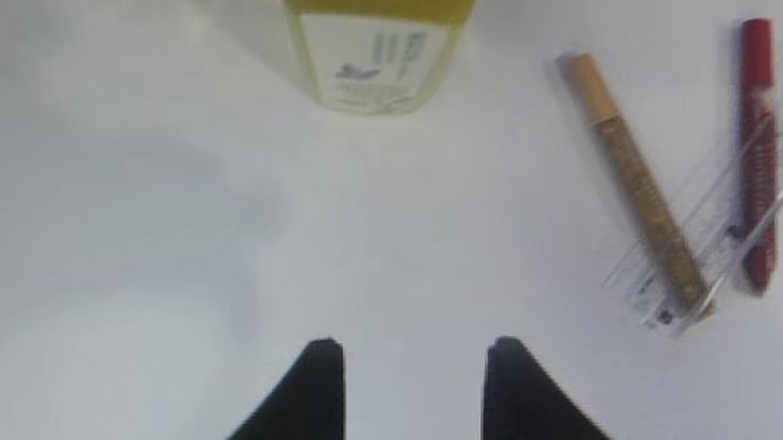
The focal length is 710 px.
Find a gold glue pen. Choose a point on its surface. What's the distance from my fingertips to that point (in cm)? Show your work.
Where the fingertips would meet: pixel (415, 388), depth ≈ 12.0 cm
Gold glue pen: pixel (673, 259), depth ≈ 30.8 cm
Ahead = object depth - fingertip depth = 30.8 - 12.0 = 18.8 cm
Right of the fingertips ≈ 11.5 cm
Down from the fingertips ≈ -0.6 cm
Distance = √(ahead² + right² + down²) = √(18.8² + 11.5² + (-0.6)²) = 22.0 cm
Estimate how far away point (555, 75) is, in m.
0.325
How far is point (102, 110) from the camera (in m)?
0.311
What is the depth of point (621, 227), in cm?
32.0
